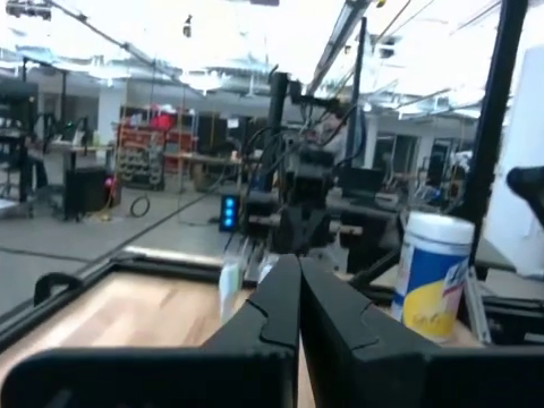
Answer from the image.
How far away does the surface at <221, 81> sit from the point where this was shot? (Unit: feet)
15.7

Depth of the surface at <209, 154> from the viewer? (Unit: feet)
16.0

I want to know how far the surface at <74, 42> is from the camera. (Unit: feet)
14.9

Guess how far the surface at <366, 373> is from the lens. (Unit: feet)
0.2

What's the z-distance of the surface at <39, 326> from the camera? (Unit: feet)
1.8

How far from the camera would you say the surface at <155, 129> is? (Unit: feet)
15.7

